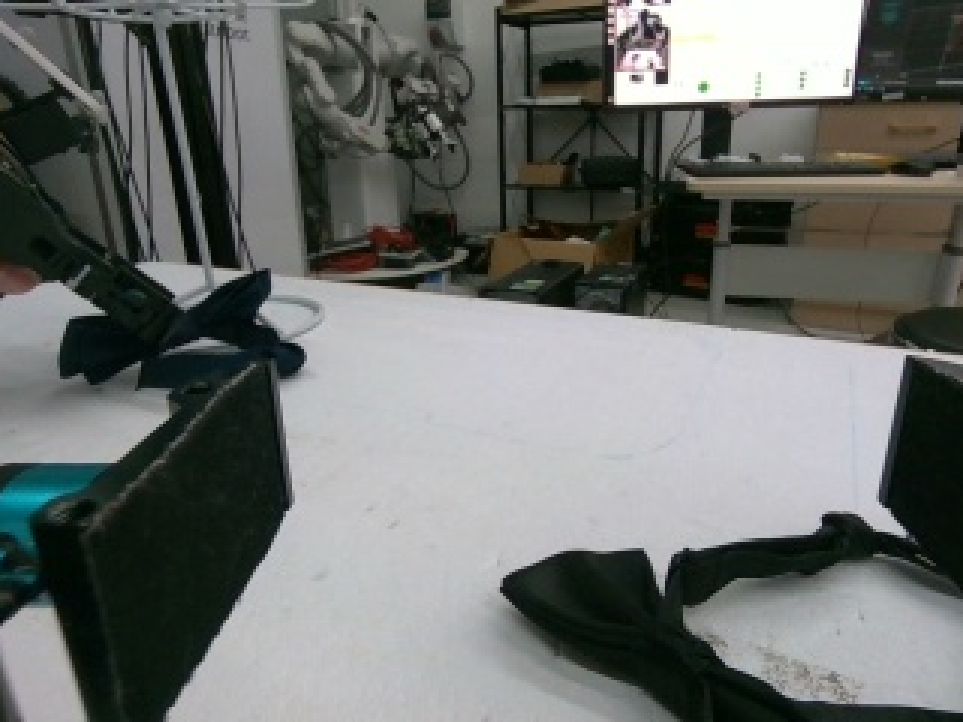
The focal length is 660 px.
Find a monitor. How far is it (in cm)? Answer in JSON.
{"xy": [702, 52], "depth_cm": 160.1}
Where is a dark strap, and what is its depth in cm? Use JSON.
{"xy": [588, 594], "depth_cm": 17.9}
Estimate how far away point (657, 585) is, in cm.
19.9
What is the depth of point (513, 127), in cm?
337.7
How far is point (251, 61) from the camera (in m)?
2.190
